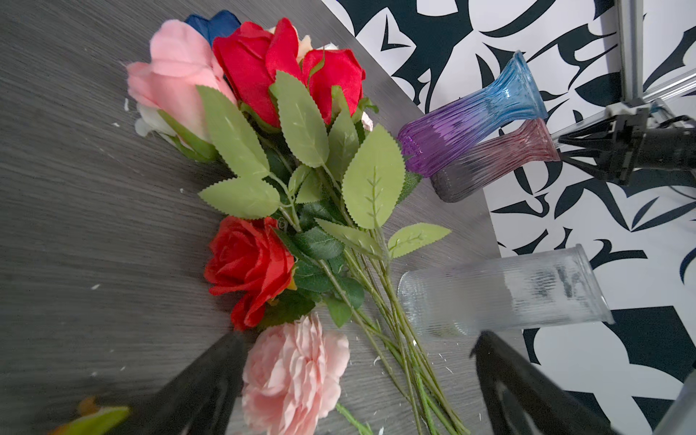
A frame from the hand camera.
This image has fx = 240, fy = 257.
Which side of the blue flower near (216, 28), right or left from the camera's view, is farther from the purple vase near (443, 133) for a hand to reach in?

left

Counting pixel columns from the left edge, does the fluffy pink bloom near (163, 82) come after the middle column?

no

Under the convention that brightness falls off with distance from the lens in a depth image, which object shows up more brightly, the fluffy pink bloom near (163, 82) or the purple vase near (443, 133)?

the fluffy pink bloom

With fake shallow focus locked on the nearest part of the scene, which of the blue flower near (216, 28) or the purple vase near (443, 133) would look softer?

the purple vase

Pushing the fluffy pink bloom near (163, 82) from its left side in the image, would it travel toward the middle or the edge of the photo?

the middle

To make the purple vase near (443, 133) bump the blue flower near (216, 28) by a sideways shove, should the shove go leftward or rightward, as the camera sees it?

leftward

